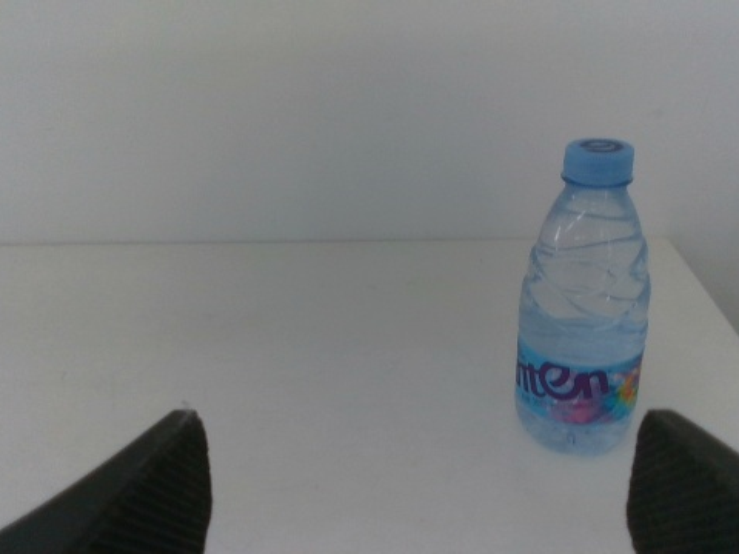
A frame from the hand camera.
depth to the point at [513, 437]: 39.9 cm
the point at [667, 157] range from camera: 59.3 cm
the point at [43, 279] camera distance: 59.2 cm
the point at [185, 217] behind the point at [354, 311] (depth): 12.0 cm
